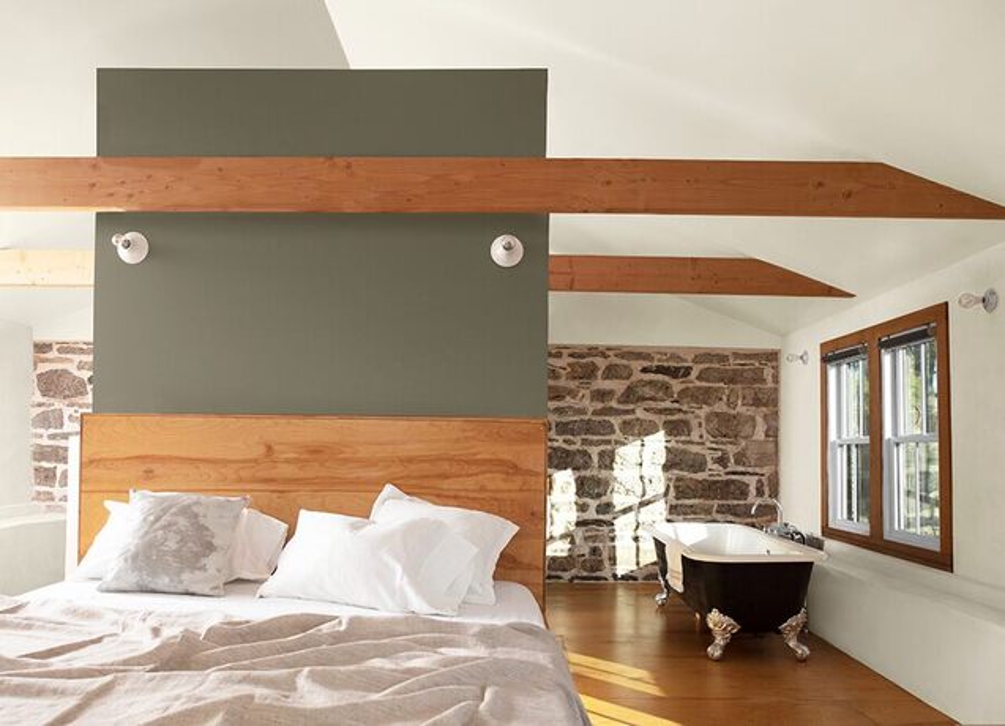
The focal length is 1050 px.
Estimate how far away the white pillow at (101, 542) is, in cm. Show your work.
Edge pixels: (122, 501), (85, 581)
True size ≈ 35.9 cm
Size in the image = √((122 - 85)² + (581 - 501)²) = 88 px
Distance from the camera = focal length × true size / size in the image = 1050 × 35.9 / 88 = 428.4 cm
